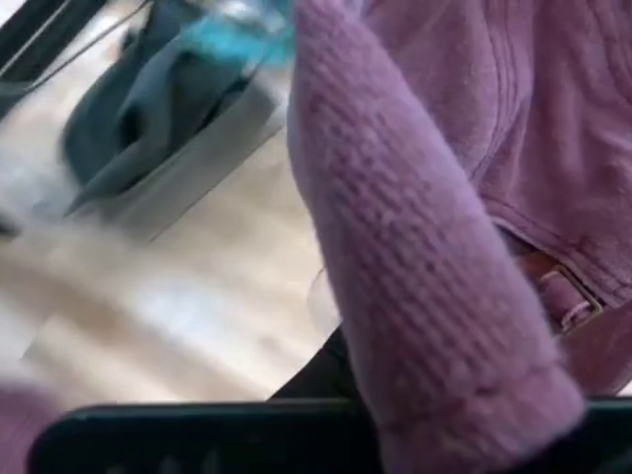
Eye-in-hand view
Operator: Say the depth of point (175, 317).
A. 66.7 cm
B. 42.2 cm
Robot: B. 42.2 cm
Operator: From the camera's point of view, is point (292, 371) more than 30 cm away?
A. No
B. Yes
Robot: B. Yes
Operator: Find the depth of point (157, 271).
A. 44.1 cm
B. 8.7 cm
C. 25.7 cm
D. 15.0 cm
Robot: A. 44.1 cm
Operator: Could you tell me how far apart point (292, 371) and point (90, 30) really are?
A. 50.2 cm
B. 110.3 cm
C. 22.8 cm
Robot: A. 50.2 cm
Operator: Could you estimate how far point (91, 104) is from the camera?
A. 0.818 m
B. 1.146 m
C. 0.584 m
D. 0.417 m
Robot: D. 0.417 m
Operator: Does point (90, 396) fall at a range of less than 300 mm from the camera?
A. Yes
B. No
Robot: B. No
